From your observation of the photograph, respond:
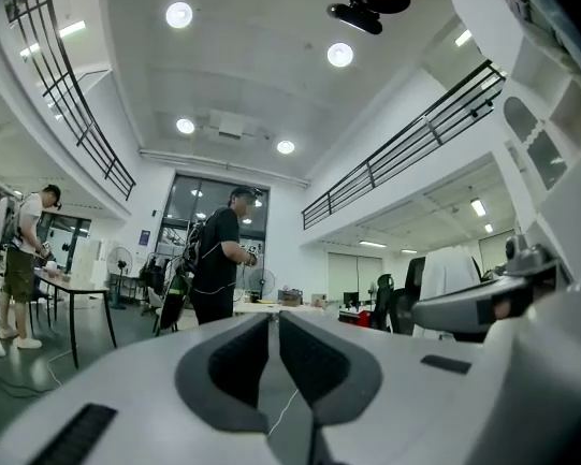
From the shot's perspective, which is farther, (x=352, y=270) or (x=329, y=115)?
(x=352, y=270)

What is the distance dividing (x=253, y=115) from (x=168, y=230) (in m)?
4.34

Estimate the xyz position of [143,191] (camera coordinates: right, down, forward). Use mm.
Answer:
(-4504, -1303, 3730)

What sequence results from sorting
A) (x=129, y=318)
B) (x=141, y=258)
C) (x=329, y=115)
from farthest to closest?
1. (x=329, y=115)
2. (x=141, y=258)
3. (x=129, y=318)

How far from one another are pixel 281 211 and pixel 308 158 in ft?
7.10

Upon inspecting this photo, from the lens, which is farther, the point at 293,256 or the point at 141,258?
the point at 293,256

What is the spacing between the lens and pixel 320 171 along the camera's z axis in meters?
5.47

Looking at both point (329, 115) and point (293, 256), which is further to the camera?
point (293, 256)

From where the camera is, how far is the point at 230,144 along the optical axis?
15.115ft

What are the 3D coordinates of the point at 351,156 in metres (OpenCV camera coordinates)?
(1.685, -2.053, 4.072)

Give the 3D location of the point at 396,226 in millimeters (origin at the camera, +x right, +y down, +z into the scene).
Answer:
(2918, -179, 4087)

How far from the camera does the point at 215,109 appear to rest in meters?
3.60

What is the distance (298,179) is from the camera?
19.362 feet

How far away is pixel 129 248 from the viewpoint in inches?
126.71

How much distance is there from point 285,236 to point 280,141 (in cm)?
321.1

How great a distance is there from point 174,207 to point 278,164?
394.2cm

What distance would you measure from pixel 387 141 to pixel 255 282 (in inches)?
193.91

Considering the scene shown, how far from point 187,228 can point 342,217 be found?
14.777ft

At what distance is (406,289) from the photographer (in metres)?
0.66

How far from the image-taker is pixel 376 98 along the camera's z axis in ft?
9.84

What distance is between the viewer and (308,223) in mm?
5565

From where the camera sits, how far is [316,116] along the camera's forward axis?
4.12 m

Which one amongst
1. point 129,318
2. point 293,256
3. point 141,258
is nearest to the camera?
point 129,318
